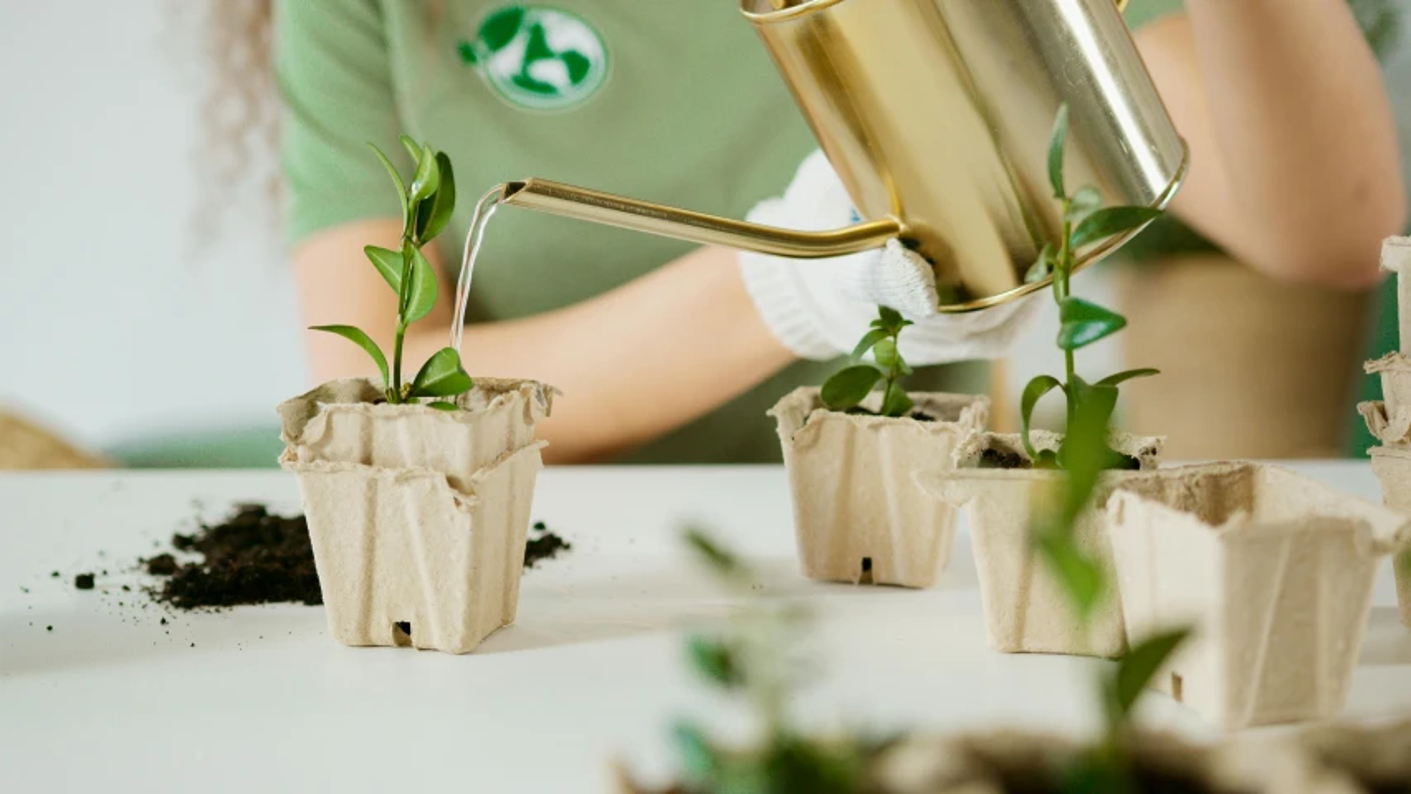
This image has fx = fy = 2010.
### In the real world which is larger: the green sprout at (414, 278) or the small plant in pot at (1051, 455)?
the small plant in pot

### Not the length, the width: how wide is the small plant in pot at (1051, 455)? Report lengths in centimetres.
7.9 cm

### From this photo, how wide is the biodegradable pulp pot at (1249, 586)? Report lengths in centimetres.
7.8 cm

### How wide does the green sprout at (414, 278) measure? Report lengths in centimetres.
4.4 cm

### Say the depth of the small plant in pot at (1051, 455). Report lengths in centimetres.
68.3 cm

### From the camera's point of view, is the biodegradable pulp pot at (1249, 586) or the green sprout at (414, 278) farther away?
the green sprout

